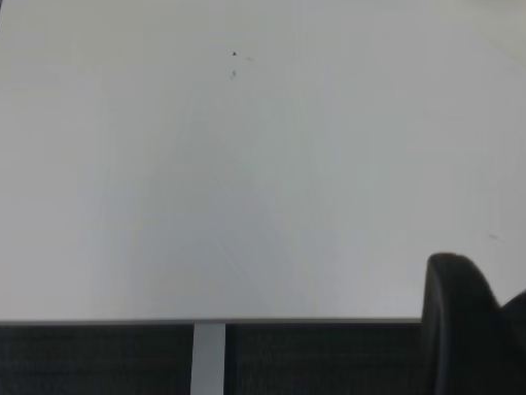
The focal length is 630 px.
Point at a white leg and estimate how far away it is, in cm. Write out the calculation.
Position in the image: (208, 358)
Edge pixels: (192, 359), (223, 359)
Apparent span = 223 - 192 = 31 px
True span ~ 6.0 cm
Distance = focal length * true span / apparent span = 630 * 6.0 / 31 = 121.9 cm
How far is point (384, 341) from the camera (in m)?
1.256
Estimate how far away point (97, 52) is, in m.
0.574
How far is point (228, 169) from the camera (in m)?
0.523
